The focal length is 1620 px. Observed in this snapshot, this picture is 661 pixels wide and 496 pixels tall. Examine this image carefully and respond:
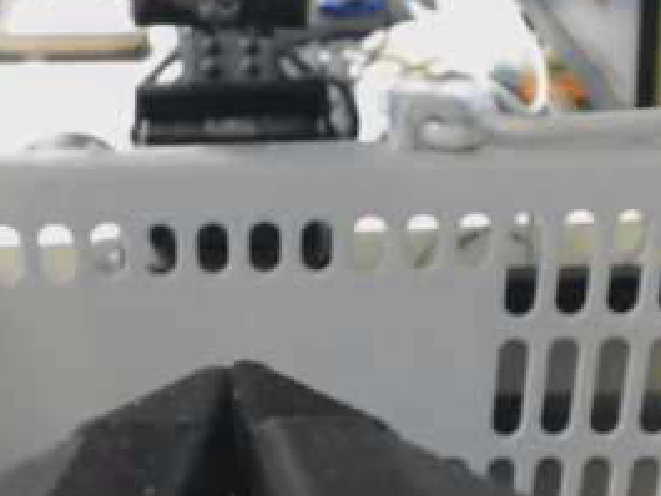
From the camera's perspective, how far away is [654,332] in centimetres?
49.4

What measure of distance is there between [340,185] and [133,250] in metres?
0.06

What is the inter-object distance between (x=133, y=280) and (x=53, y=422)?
5.3 centimetres

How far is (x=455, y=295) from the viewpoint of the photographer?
0.49 m

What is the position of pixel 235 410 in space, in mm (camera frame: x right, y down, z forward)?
(-8, 14, 141)

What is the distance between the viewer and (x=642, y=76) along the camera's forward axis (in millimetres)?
1139

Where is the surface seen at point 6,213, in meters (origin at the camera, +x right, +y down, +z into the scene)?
(-0.093, -0.010, 0.460)

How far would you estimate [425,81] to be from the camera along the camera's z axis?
4.630ft

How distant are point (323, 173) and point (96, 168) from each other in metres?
0.07

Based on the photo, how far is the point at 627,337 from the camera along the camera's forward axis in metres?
0.49

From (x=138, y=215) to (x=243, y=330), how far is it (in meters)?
0.05

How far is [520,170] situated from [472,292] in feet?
0.13

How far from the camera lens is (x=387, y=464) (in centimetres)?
11.6

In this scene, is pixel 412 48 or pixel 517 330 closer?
pixel 517 330

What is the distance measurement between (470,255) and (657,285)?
2.20 inches

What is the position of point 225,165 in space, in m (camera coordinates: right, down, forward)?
(-0.030, -0.023, 0.464)

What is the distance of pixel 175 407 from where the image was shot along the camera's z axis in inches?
5.34

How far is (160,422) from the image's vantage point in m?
0.13

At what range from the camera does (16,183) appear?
0.46 metres
